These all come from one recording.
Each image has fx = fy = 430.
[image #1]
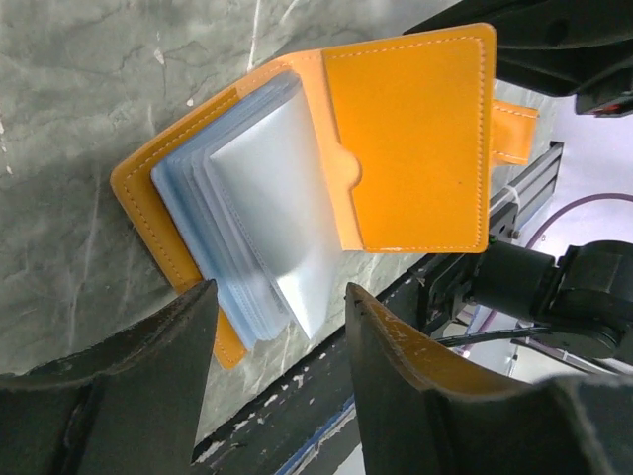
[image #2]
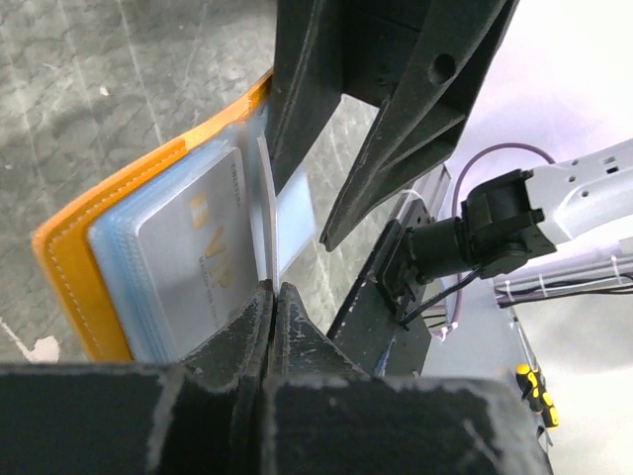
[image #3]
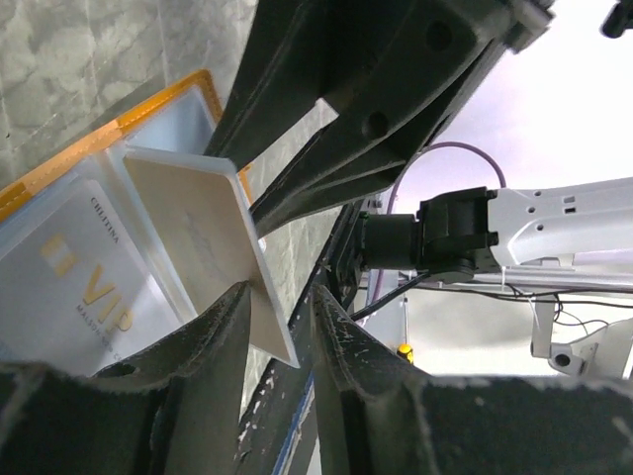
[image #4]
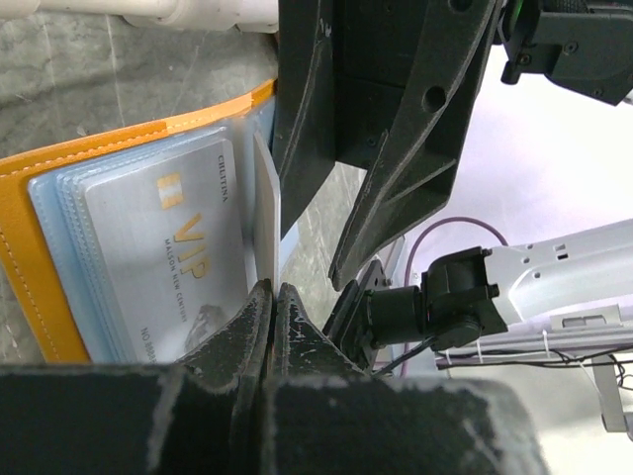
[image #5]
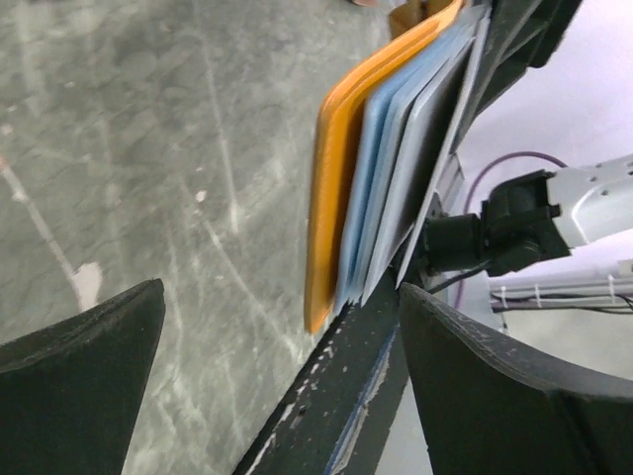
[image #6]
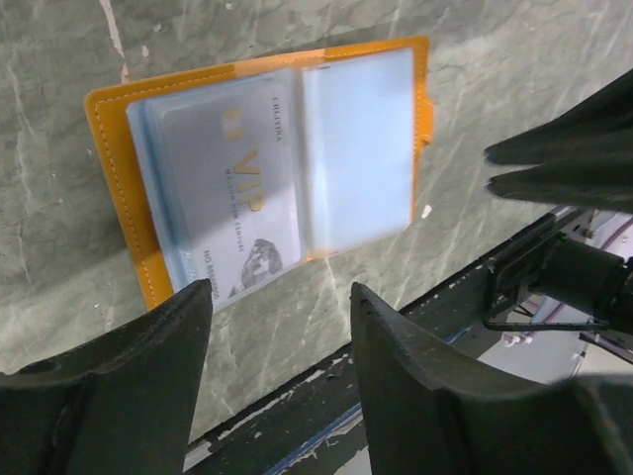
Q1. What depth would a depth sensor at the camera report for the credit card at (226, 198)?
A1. Looks like 6.8in.

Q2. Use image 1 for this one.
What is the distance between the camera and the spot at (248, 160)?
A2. Somewhere near 5.7in.

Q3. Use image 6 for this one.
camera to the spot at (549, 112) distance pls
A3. Its depth is about 13.9in.

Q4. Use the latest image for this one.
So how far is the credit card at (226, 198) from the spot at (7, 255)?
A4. Straight line: 3.1in.

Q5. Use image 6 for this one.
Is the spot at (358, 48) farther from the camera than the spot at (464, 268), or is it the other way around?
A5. The spot at (464, 268) is the more distant one.

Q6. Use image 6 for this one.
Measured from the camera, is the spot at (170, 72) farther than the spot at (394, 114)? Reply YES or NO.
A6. NO

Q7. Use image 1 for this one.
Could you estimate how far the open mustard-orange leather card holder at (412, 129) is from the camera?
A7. It's roughly 6.6in from the lens.

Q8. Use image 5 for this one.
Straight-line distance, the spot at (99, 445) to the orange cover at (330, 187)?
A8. About 3.3in apart.

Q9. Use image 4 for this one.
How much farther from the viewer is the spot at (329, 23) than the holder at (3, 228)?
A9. It's 2.6in farther away.

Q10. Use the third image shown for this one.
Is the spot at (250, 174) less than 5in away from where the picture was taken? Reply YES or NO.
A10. NO

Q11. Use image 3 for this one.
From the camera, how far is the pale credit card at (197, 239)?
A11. It's 6.0in away.

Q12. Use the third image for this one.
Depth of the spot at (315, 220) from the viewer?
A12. Roughly 14.7in from the viewpoint.

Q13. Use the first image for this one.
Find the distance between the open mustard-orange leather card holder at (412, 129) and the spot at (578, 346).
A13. Straight line: 10.4in.

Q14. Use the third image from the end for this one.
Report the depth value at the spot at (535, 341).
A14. About 29.0in.

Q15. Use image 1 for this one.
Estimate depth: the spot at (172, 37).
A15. It's 5.1in away.

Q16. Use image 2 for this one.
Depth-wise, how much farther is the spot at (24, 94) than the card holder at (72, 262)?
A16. 3.7in, approximately.

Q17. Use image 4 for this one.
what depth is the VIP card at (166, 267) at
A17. I'd estimate 5.6in.

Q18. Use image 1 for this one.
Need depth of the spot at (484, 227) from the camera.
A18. 7.4in.

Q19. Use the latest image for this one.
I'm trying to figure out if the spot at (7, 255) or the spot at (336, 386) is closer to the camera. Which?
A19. That would be the spot at (7, 255).

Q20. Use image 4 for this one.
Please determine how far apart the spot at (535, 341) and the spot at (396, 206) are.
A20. Best guess: 26.4in.

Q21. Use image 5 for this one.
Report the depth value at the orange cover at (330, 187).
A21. I'd estimate 4.4in.

